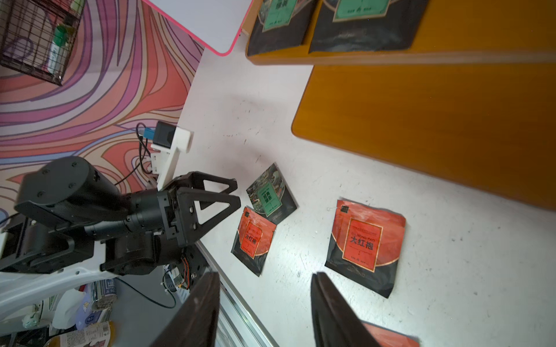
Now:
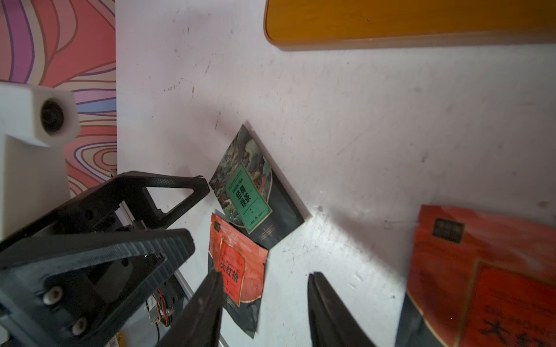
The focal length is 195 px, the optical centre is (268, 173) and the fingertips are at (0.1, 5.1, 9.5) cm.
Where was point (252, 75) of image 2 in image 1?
[281, 142]
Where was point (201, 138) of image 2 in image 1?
[246, 166]
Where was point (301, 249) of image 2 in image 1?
[293, 223]
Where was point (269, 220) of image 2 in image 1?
[279, 209]
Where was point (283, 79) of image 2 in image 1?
[295, 148]
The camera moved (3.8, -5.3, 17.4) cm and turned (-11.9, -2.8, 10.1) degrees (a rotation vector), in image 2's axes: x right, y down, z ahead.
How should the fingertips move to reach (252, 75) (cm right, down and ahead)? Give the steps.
Same point in image 1: (281, 142)
Lens distortion: small
Corrected for the turn = (281, 142) rotated by (11.9, 2.8, -10.1) degrees = (282, 96)
Shift in x = 282 - 252 = 30 px
Pixels from centre = 282 - 268 = 14 px
Depth = (focal length * move right - pixels from centre * move ahead) / shift = (195 * 3.8 - 14 * 17.4) / 30 = (741 - 243.6) / 30 = 497.4 / 30 = 16.6 cm
Right of the camera ≈ -1.4 cm
Down from the camera ≈ -7.8 cm
From the fingertips = (right, down, depth) - fingertips = (-1.4, -7.8, 16.6) - (0.1, 5.1, 9.5) = (-1.5, -12.9, 7.1) cm
Would closing now pinch that exact spot? no
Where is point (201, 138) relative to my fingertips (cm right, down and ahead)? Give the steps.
Same point in image 1: (246, 166)
Lens distortion: small
Corrected for the turn = (246, 166) rotated by (11.9, 2.8, -10.1) degrees = (251, 128)
Shift in x = 251 - 201 = 50 px
Pixels from centre = 251 - 268 = -17 px
Depth = (focal length * move right - pixels from centre * move ahead) / shift = (195 * 3.8 - (-17) * 17.4) / 50 = (741 - (-295.8)) / 50 = 1036.8 / 50 = 20.7 cm
Right of the camera ≈ -7.1 cm
Down from the camera ≈ -3.4 cm
From the fingertips = (right, down, depth) - fingertips = (-7.1, -3.4, 20.7) - (0.1, 5.1, 9.5) = (-7.2, -8.5, 11.2) cm
Would closing now pinch that exact spot? no
